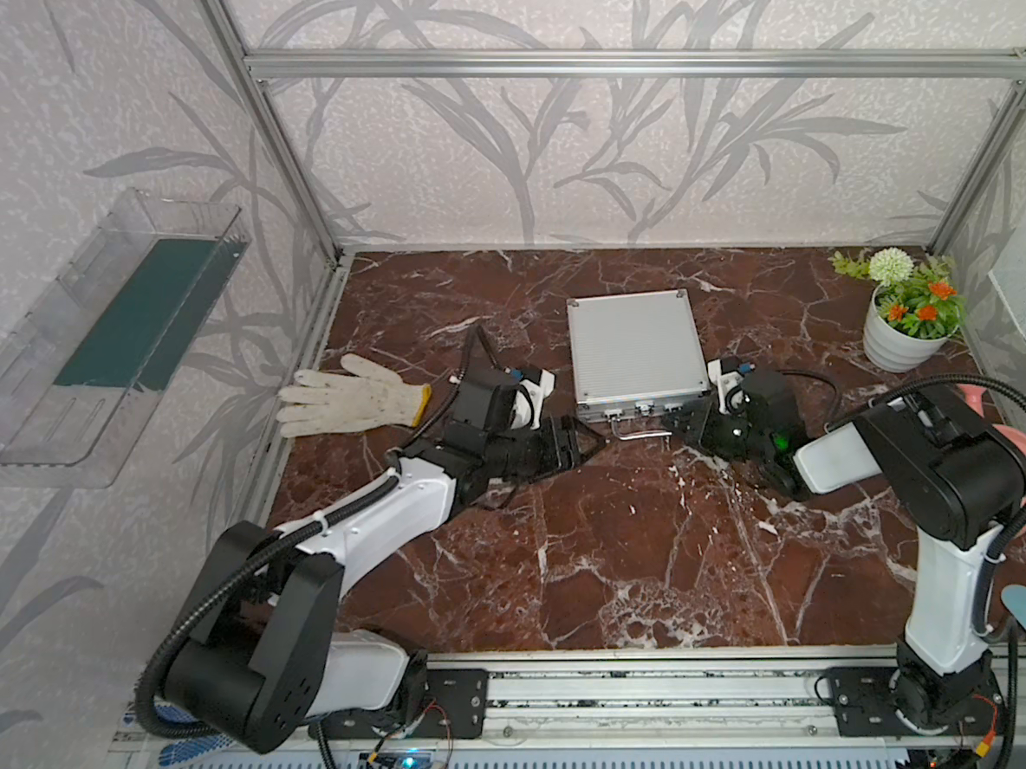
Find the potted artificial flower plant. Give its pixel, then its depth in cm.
(916, 308), 93.8 cm
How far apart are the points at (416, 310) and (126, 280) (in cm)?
45.7
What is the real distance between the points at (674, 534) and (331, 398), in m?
0.58
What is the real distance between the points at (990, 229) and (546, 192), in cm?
80.2
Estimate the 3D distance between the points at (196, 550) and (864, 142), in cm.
120.9
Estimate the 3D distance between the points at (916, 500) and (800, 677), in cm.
37.8
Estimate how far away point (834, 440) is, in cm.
67.9
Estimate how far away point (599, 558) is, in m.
0.86
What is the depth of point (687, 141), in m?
1.10
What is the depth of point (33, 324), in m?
0.63
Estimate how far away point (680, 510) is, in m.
0.91
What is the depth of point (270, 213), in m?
1.08
